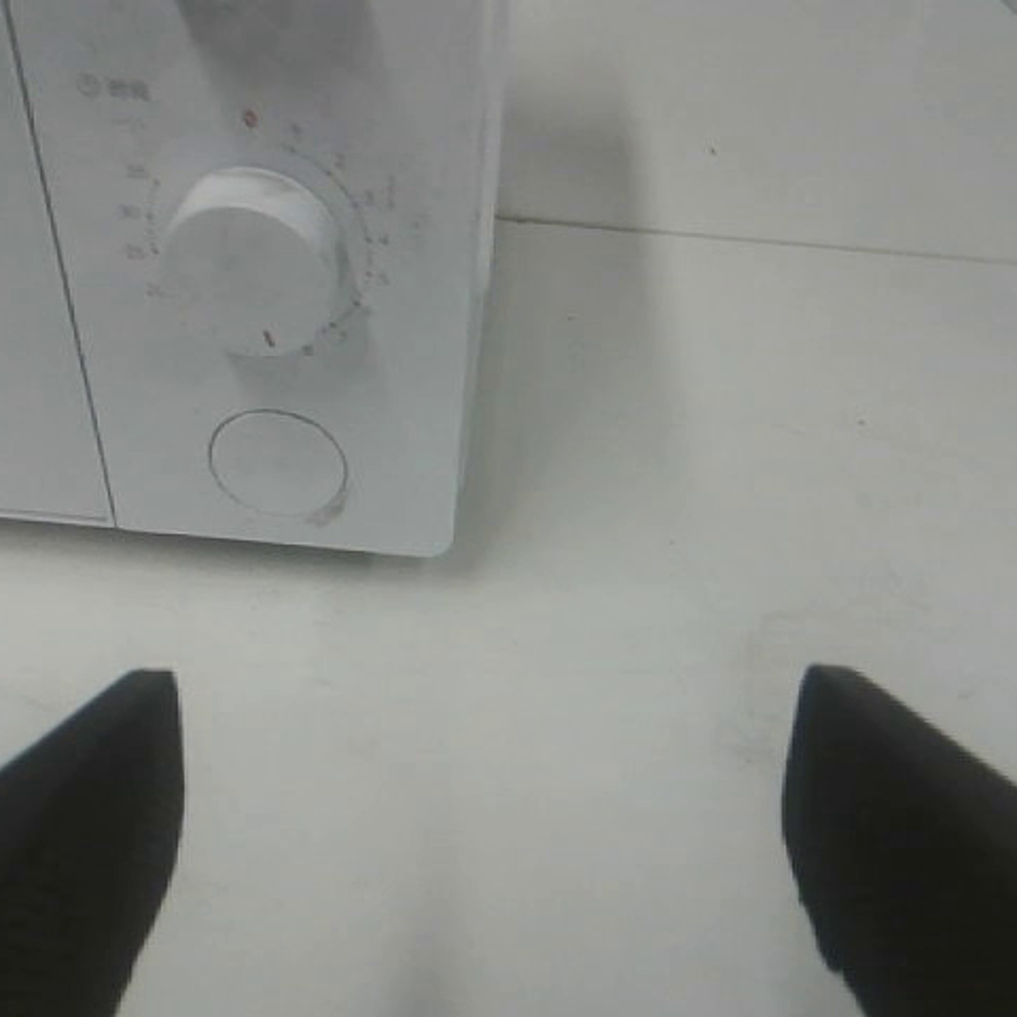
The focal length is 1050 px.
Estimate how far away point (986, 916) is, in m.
0.081
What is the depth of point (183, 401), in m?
0.264
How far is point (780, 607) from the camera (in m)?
0.313
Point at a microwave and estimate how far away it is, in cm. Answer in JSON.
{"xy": [147, 255], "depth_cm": 23.9}
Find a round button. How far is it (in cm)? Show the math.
Location: (278, 465)
Edges: (212, 464), (344, 464)
Span in pixels = 344 - 212 = 132 px
Actual span ≈ 3.4 cm
Distance from the camera = focal length · actual span / span in pixels = 1050 · 3.4 / 132 = 27.0 cm
